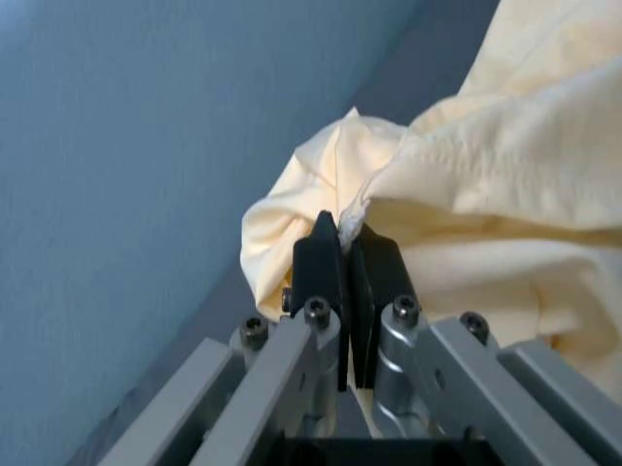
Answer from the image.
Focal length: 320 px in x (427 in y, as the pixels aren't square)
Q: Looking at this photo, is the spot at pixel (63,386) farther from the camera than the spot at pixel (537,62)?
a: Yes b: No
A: a
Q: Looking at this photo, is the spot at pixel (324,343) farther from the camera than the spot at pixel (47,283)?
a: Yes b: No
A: b
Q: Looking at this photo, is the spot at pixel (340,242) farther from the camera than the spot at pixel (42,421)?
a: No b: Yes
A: a
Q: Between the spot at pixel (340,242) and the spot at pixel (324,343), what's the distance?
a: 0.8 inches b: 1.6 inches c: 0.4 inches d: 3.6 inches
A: b
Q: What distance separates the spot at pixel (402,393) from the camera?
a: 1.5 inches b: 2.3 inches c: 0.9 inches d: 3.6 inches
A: d
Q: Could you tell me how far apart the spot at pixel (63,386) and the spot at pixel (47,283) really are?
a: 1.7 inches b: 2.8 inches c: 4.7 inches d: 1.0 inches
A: c
